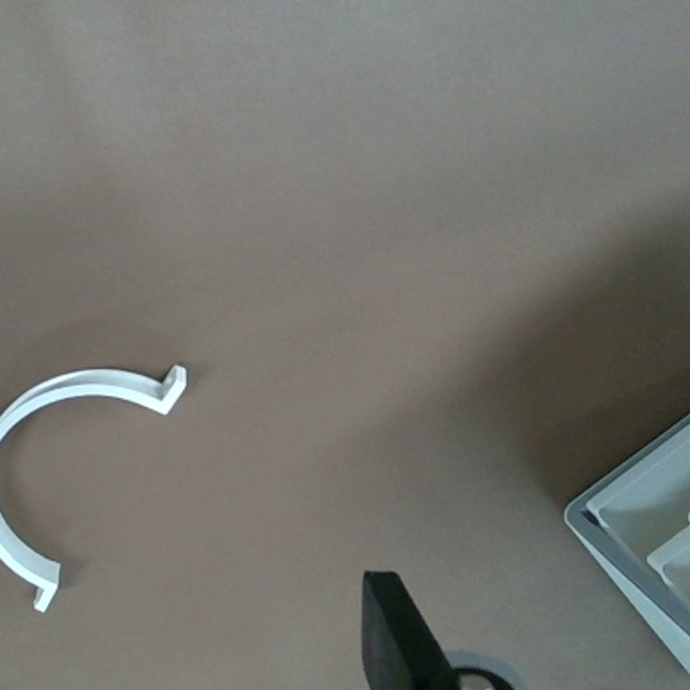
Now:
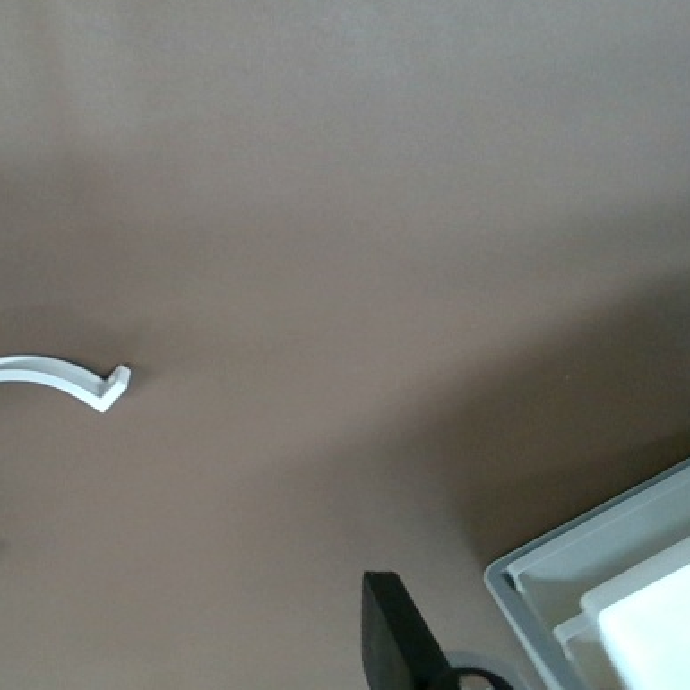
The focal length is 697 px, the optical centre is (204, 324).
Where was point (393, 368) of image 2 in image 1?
[443, 324]
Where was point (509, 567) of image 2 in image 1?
[589, 504]
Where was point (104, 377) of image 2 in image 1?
[161, 379]
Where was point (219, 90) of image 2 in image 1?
[232, 77]
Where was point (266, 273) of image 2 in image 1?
[304, 250]
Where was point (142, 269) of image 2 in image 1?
[182, 267]
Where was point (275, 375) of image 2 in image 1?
[328, 350]
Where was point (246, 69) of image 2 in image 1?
[255, 51]
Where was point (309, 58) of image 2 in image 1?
[315, 30]
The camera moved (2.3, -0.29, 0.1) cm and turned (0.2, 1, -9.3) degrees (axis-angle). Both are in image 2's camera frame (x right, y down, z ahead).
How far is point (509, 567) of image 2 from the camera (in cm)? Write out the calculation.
In image 1: (589, 504)
Lens distortion: small
With the camera's turn undone = (589, 504) rotated by (-0.2, -1, 9.3) degrees = (540, 563)
Parallax in x = 540 - 509 = 31 px
Pixels from centre = 540 - 204 = 336 px
Depth = (focal length × move right - pixels from centre × move ahead) / parallax = (697 × 2.3 - 336 × 0.1) / 31 = (1603.1 - 33.6) / 31 = 1569.5 / 31 = 50.6 cm
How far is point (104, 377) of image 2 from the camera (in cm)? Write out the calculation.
In image 1: (161, 379)
Lens distortion: small
With the camera's turn undone = (161, 379) rotated by (-0.2, -1, 9.3) degrees = (140, 373)
Parallax in x = 140 - 104 = 36 px
Pixels from centre = 140 - 204 = -64 px
Depth = (focal length × move right - pixels from centre × move ahead) / parallax = (697 × 2.3 - (-64) × 0.1) / 36 = (1603.1 - (-6.4)) / 36 = 1609.5 / 36 = 44.7 cm
